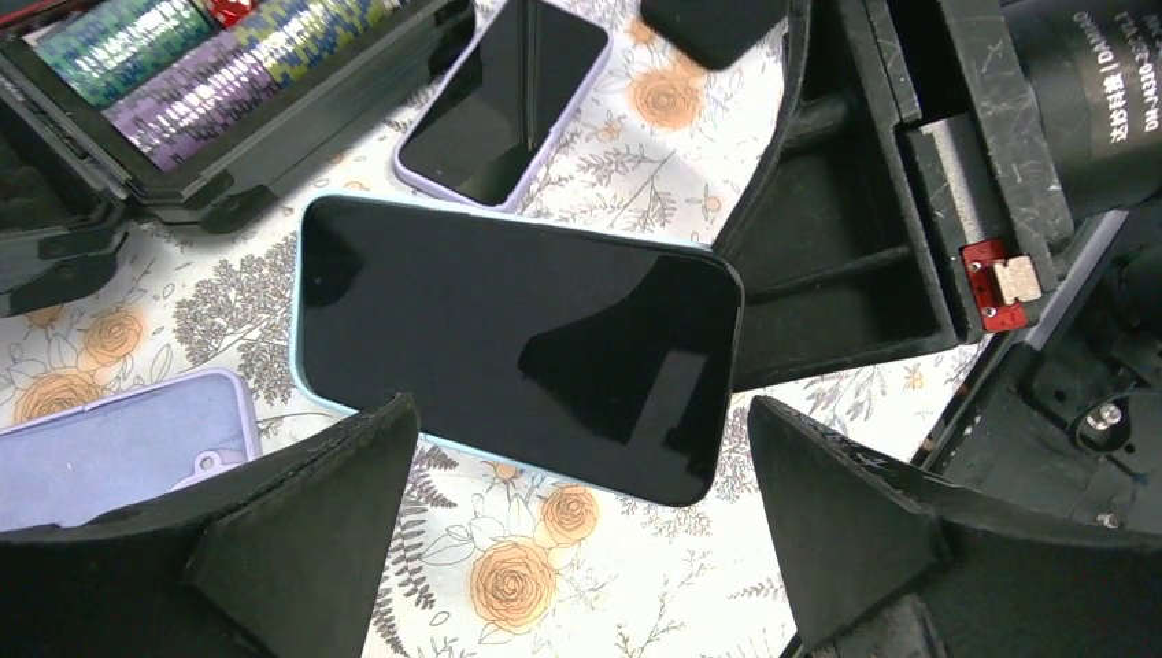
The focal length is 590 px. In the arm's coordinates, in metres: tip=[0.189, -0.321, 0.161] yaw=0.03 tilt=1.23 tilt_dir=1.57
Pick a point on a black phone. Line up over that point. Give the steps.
Black phone: at (521, 344)
Going straight down, the gripper lands at: (570, 427)
Error right in the image ~ -0.014 m
Error up in the image ~ 0.022 m
Image right, in the arm's axes = (cos(yaw), sin(yaw)) = (cos(0.03), sin(0.03)) = (1.000, 0.030)
Image up, in the arm's axes = (-sin(yaw), cos(yaw)) = (-0.030, 1.000)
Move = error right * image right + error up * image up = -0.014 * (1.000, 0.030) + 0.022 * (-0.030, 1.000) = (-0.015, 0.022) m
Goal = tip + move = (0.189, -0.321) + (-0.015, 0.022) = (0.174, -0.299) m
Length of the move = sqrt((-0.015)**2 + 0.022**2) = 0.027 m
Lined up before moving (within 0.02 m)? 0.027 >= 0.02, so no
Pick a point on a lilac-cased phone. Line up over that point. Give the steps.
Lilac-cased phone: at (500, 96)
Going straight down, the gripper lands at: (570, 427)
Error right in the image ~ -0.037 m
Error up in the image ~ 0.216 m
Image right, in the arm's axes = (cos(yaw), sin(yaw)) = (cos(0.03), sin(0.03)) = (1.000, 0.030)
Image up, in the arm's axes = (-sin(yaw), cos(yaw)) = (-0.030, 1.000)
Move = error right * image right + error up * image up = -0.037 * (1.000, 0.030) + 0.216 * (-0.030, 1.000) = (-0.043, 0.215) m
Goal = tip + move = (0.189, -0.321) + (-0.043, 0.215) = (0.146, -0.106) m
Length of the move = sqrt((-0.043)**2 + 0.215**2) = 0.219 m
Lined up before moving (within 0.02 m)? 0.219 >= 0.02, so no
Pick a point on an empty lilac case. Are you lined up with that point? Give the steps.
Empty lilac case: at (125, 439)
Going straight down, the gripper lands at: (570, 427)
Error right in the image ~ -0.206 m
Error up in the image ~ 0.015 m, ignoring height (the point only appears below the landing spot because of the viewpoint)
Image right, in the arm's axes = (cos(yaw), sin(yaw)) = (cos(0.03), sin(0.03)) = (1.000, 0.030)
Image up, in the arm's axes = (-sin(yaw), cos(yaw)) = (-0.030, 1.000)
Move = error right * image right + error up * image up = -0.206 * (1.000, 0.030) + 0.015 * (-0.030, 1.000) = (-0.206, 0.009) m
Goal = tip + move = (0.189, -0.321) + (-0.206, 0.009) = (-0.017, -0.312) m
Length of the move = sqrt((-0.206)**2 + 0.009**2) = 0.206 m
Lined up (within 0.02 m)? 0.206 >= 0.02, so no
